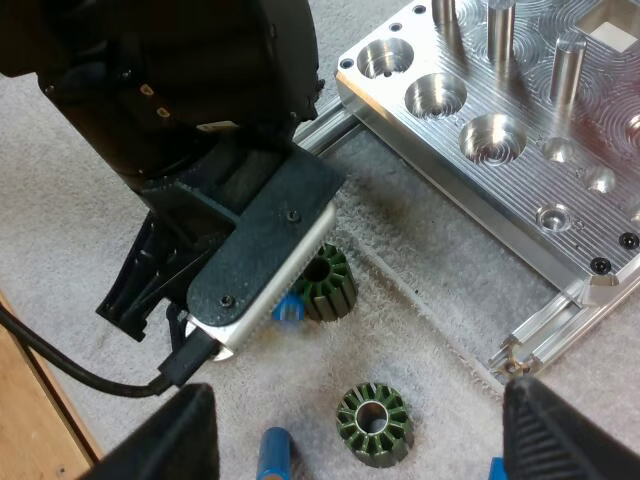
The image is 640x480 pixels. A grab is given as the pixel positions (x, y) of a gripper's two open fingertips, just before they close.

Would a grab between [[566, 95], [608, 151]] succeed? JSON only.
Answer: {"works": false, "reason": "finger_hits_object"}

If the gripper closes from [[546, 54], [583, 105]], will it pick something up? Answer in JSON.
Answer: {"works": true}

